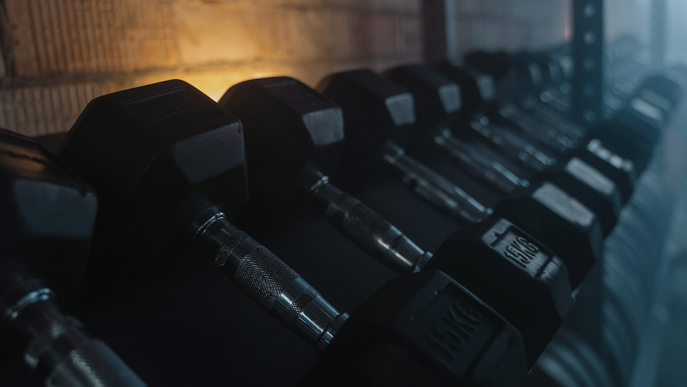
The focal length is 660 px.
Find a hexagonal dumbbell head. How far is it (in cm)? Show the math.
Position in the image: (423, 339)
Opposite edges: (322, 353), (520, 337)
Size in the image = √((520 − 322)² + (353 − 337)²) = 199 px
True size ≈ 10.9 cm
Depth = focal length × true size ÷ size in the image = 660 × 10.9 ÷ 199 = 36.2 cm
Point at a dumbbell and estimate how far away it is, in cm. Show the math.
Position in the image: (310, 171)
Opposite edges: (219, 102), (562, 316)
Size in the image = √((562 − 219)² + (316 − 102)²) = 404 px
True size ≈ 31.1 cm
Depth = focal length × true size ÷ size in the image = 660 × 31.1 ÷ 404 = 50.8 cm
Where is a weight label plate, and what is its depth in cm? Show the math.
Position in the image: (455, 328)
Opposite edges: (423, 310), (485, 345)
Size in the image = √((485 − 423)² + (345 − 310)²) = 71 px
True size ≈ 4.1 cm
Depth = focal length × true size ÷ size in the image = 660 × 4.1 ÷ 71 = 38.1 cm
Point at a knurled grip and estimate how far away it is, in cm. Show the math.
Position in the image: (267, 279)
Opposite edges: (197, 220), (333, 337)
Size in the image = √((333 − 197)² + (337 − 220)²) = 179 px
True size ≈ 11.4 cm
Depth = focal length × true size ÷ size in the image = 660 × 11.4 ÷ 179 = 42.0 cm
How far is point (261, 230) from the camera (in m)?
0.57
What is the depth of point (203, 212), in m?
0.44
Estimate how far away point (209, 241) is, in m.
0.44
